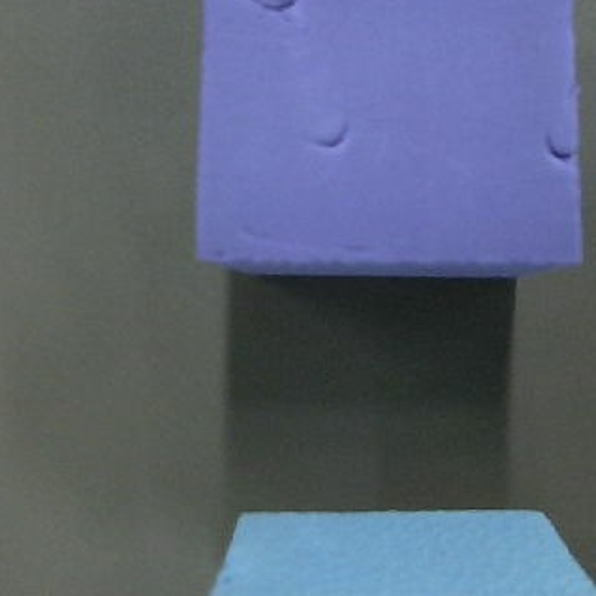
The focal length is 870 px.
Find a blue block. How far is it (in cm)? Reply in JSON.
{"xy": [412, 591], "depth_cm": 12.6}
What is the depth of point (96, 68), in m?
0.206
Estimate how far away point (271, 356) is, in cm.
19.7
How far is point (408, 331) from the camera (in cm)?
19.7
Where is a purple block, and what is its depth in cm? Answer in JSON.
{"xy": [392, 83], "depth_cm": 14.0}
